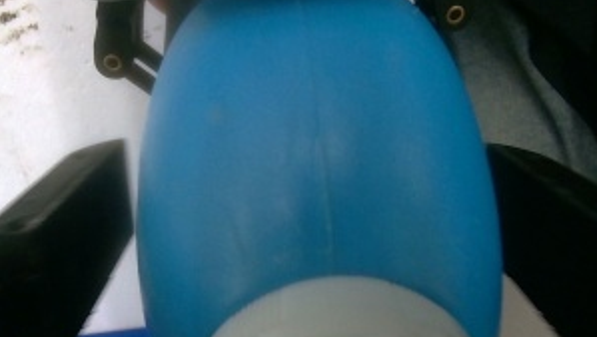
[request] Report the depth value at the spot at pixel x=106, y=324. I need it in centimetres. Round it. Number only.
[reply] 31
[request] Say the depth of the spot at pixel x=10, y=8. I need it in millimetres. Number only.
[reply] 235
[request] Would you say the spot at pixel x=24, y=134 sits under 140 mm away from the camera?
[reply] No.
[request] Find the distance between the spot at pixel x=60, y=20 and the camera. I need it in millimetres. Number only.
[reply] 240
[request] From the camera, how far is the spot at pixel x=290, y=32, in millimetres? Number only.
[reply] 78
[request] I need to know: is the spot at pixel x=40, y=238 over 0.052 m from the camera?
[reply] Yes.
